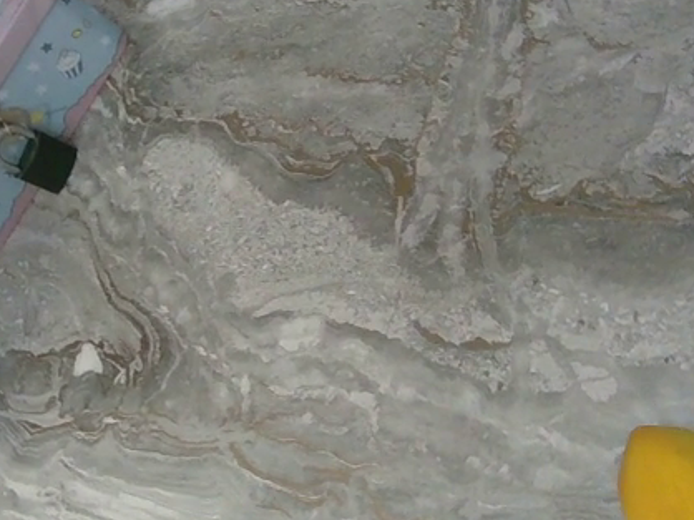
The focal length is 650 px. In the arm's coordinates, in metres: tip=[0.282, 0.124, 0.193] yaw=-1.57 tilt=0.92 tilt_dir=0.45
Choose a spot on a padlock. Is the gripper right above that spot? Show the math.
Padlock: at (32, 156)
Going straight down, the gripper lands at: (543, 458)
Offset right in the image ≈ -0.260 m
Offset up in the image ≈ 0.173 m
Image right, in the arm's axes = (cos(yaw), sin(yaw)) = (cos(-1.57), sin(-1.57)) = (0.001, -1.000)
Image up, in the arm's axes = (-sin(yaw), cos(yaw)) = (1.000, 0.001)
Move = offset right × image right + offset up × image up = -0.260 × (0.001, -1.000) + 0.173 × (1.000, 0.001) = (0.173, 0.260) m
New position = tip + move = (0.282, 0.124) + (0.173, 0.260) = (0.455, 0.384) m
Length of the move = √(0.173² + 0.260²) = 0.312 m
Lined up (within 0.02 m)? 0.312 ≥ 0.02, so no
